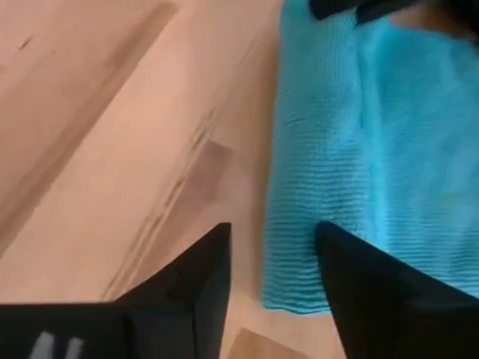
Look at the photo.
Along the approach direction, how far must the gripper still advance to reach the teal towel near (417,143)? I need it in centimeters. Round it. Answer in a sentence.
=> The gripper's remaining advance to be level with the teal towel near (417,143) is 5 centimeters.
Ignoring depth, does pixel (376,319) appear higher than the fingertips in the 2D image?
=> No.
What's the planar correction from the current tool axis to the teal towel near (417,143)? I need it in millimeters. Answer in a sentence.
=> To center the teal towel near (417,143) on the tool axis, the gripper moves 67 millimeters to the right and 21 millimeters up.
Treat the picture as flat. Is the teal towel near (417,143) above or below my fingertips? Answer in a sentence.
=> In the picture, the teal towel near (417,143) is above the fingertips.
